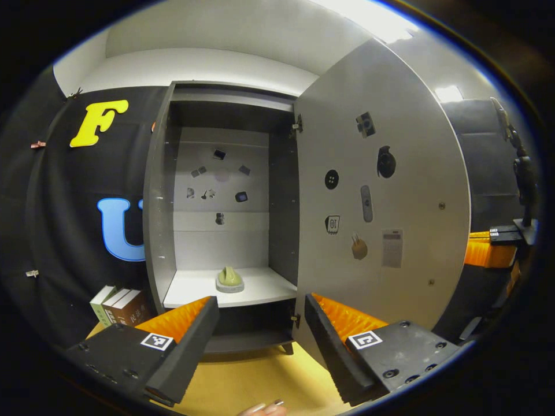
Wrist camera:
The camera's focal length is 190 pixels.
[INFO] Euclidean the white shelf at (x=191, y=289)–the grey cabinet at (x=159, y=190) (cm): 32.2
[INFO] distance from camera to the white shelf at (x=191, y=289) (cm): 43.8
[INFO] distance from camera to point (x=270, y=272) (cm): 65.0
